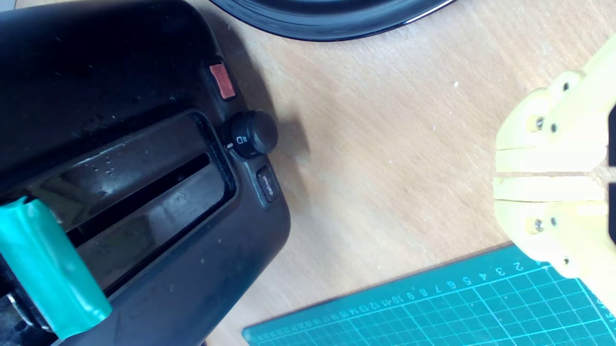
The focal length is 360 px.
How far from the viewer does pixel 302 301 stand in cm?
42.2

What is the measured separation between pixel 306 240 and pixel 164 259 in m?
0.190

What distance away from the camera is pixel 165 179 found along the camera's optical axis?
0.732ft

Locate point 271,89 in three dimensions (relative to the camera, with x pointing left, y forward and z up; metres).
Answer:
(0.024, 0.319, 0.084)

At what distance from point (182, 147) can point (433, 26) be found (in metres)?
0.185

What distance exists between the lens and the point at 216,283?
9.52 inches

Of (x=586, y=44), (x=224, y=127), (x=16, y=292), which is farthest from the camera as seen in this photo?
(x=224, y=127)

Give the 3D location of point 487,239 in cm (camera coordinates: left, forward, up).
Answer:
(-14.9, 27.9, -4.5)

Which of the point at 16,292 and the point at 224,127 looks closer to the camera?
the point at 16,292

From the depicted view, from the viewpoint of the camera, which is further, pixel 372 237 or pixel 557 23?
pixel 372 237

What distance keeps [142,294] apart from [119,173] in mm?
68

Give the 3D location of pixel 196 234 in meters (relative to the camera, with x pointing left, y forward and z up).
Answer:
(0.067, 0.232, -0.034)

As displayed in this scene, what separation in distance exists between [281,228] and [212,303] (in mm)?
94

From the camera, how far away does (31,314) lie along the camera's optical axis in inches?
5.91

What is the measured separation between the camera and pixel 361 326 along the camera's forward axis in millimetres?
388

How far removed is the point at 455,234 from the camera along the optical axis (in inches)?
11.44

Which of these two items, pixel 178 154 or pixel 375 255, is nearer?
pixel 178 154

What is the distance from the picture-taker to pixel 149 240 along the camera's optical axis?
0.677 ft

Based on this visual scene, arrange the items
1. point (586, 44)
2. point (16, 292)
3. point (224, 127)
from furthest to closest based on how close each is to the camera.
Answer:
point (224, 127), point (586, 44), point (16, 292)

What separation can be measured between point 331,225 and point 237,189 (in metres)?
0.120

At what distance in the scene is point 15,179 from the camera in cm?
15.7

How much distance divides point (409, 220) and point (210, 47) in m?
0.216

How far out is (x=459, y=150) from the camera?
262 millimetres
